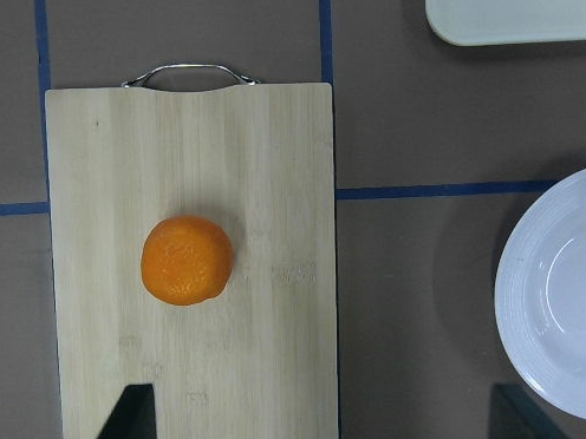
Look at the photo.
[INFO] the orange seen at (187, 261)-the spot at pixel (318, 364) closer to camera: The orange seen at (187, 261)
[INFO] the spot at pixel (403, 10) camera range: 46.6 cm
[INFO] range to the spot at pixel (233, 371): 47.6 cm
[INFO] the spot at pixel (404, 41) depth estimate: 46.8 cm
